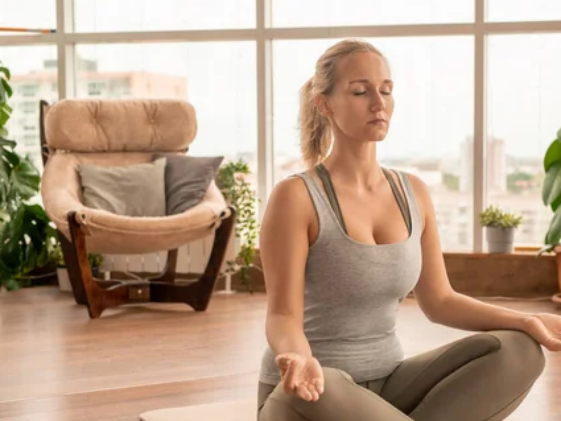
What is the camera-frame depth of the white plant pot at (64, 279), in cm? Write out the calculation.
Opposite edges: (60, 266), (66, 292)
Physical size parallel to the image plane ≈ 14.6 cm
Size in pixels = √((66 - 60)² + (292 - 266)²) = 27 px
Focal length ≈ 1060 px
Distance = focal length × physical size / size in pixels = 1060 × 14.6 / 27 = 573.2 cm
